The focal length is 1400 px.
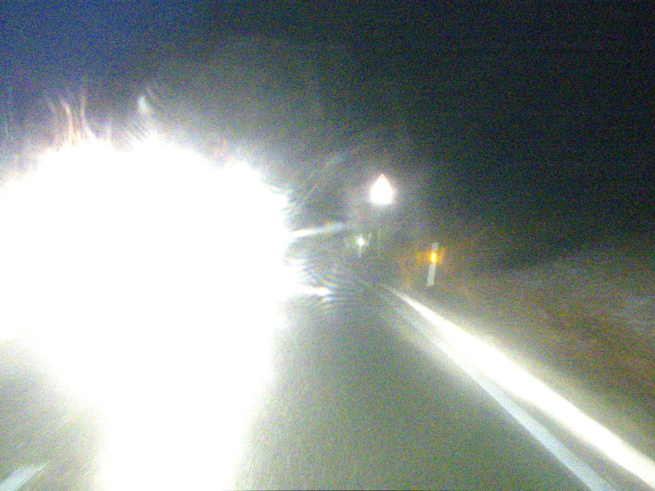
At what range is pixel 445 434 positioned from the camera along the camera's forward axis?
10.6 m

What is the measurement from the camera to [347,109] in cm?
5308

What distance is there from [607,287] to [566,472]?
12085 millimetres

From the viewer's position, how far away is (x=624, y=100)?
2931cm

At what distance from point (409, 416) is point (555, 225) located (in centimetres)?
3955

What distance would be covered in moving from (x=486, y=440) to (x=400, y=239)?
141 ft

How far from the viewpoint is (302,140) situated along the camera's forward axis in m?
53.1

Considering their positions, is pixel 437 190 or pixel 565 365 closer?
pixel 565 365

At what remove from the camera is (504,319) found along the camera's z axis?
20.7 meters

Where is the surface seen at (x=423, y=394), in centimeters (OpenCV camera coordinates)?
(90, 138, 1306)

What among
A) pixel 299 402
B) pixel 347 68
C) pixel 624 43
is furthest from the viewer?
pixel 347 68

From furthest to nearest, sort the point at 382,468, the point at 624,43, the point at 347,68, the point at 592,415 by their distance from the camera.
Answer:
the point at 347,68, the point at 624,43, the point at 592,415, the point at 382,468

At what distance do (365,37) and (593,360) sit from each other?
39.1m

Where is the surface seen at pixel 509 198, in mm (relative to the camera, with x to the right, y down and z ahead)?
(6888, -1767, 53025)

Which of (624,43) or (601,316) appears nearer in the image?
(601,316)

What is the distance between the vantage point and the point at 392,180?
5321 cm

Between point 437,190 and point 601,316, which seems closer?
point 601,316

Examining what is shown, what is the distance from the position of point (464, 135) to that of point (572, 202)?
4950 millimetres

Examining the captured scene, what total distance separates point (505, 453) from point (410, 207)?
4382 cm

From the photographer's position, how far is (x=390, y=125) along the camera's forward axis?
53.0 m

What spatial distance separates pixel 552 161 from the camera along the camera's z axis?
51.1 m

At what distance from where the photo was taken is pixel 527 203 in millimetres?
52865

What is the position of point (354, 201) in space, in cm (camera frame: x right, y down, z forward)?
(104, -165, 5326)
